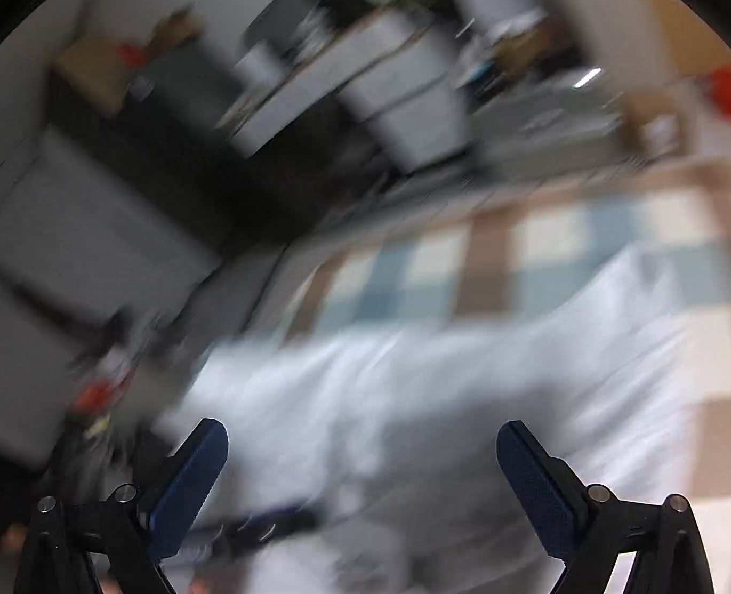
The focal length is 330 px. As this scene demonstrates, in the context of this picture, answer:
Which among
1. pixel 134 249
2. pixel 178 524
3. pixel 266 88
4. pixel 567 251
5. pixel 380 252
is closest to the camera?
pixel 178 524

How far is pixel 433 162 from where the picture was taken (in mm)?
1331

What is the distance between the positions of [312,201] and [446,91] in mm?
936

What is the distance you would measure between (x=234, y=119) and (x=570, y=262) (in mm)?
1562

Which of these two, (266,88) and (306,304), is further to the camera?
(266,88)

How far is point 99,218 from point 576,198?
3.129 metres

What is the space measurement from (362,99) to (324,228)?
714mm

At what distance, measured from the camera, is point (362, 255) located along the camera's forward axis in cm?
41.8

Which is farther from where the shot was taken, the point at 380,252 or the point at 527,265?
the point at 380,252

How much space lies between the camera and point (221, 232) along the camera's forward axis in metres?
2.135

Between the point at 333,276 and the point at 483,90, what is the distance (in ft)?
2.503

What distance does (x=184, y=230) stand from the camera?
2226mm

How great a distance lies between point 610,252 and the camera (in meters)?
0.204

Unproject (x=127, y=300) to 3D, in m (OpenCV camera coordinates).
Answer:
(-2.156, -0.015, 2.419)

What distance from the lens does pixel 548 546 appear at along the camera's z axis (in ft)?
0.187

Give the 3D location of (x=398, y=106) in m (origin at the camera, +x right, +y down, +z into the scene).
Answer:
(0.127, -0.727, 1.098)

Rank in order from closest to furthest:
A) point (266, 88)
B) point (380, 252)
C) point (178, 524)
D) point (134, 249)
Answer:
point (178, 524) → point (380, 252) → point (266, 88) → point (134, 249)

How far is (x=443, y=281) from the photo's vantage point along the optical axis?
1.009ft

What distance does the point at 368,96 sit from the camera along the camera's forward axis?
108.2cm

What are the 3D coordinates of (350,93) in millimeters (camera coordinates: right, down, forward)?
(-55, -784, 1083)

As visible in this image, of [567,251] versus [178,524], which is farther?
[567,251]

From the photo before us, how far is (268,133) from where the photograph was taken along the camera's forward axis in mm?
1304

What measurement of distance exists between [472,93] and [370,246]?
715 mm
